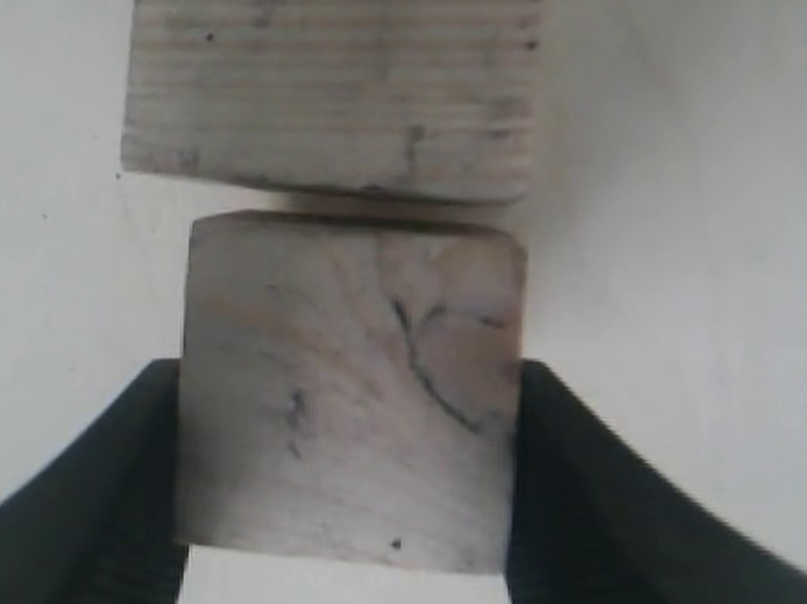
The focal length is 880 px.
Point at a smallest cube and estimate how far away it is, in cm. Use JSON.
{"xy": [348, 378], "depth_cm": 9.5}
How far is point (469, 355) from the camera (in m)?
0.095
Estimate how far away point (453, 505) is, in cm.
8.7
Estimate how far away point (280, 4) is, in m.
0.102
